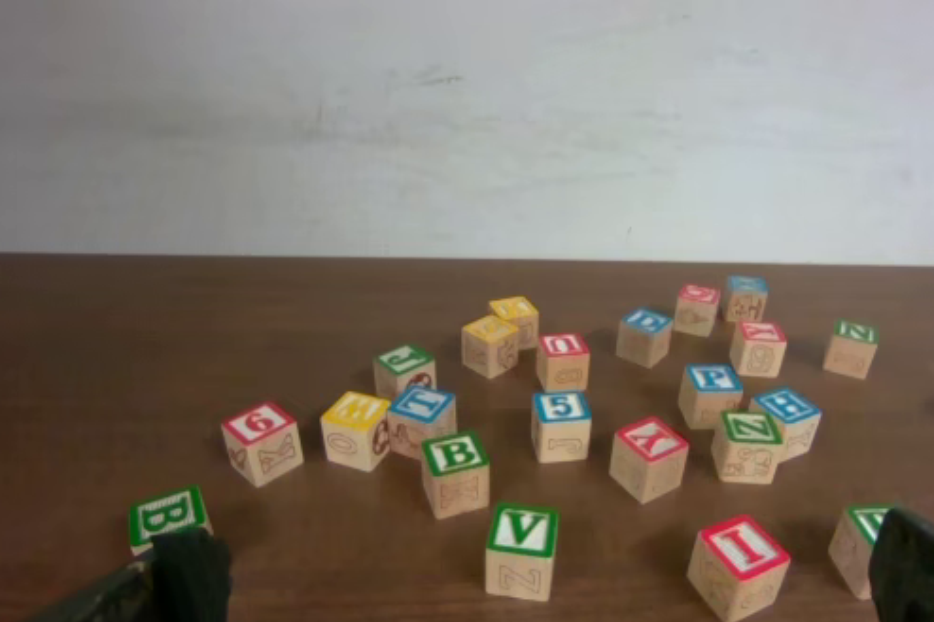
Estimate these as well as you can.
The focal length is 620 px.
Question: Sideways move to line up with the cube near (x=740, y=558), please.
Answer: Right by 9.2 centimetres

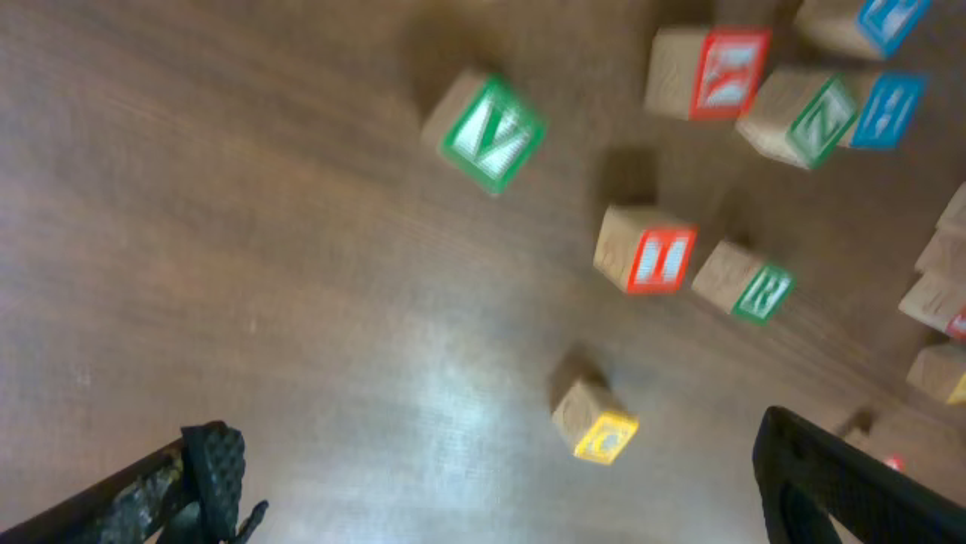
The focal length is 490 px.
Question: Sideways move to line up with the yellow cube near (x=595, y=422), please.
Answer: Right by 6.0 centimetres

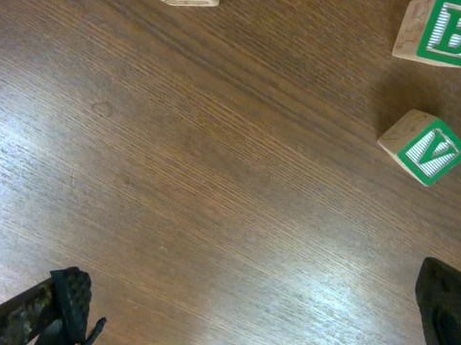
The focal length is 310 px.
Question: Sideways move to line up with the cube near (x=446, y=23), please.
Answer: Right by 9.8 centimetres

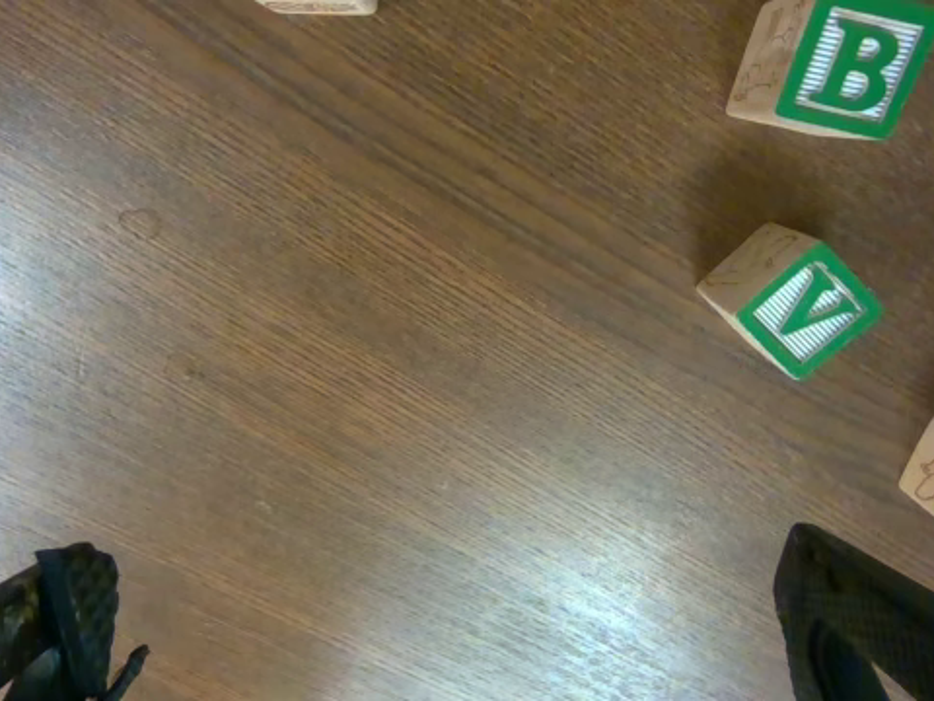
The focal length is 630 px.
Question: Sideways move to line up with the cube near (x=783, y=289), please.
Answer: Right by 9.8 centimetres

